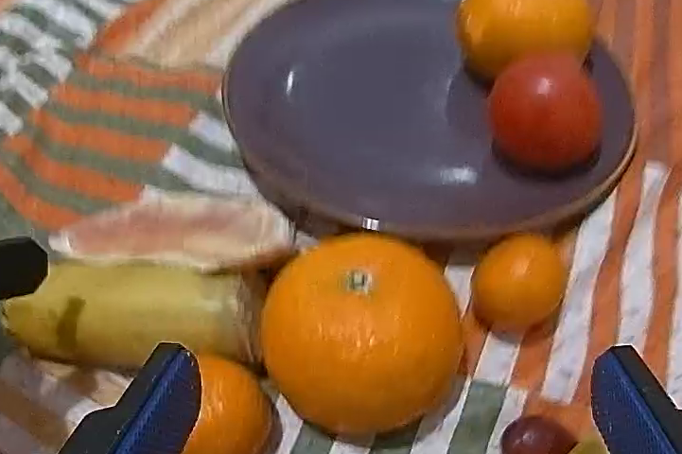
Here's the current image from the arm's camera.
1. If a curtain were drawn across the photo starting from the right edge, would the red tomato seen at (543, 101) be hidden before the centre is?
yes
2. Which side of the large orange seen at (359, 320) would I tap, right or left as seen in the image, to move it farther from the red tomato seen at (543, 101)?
right
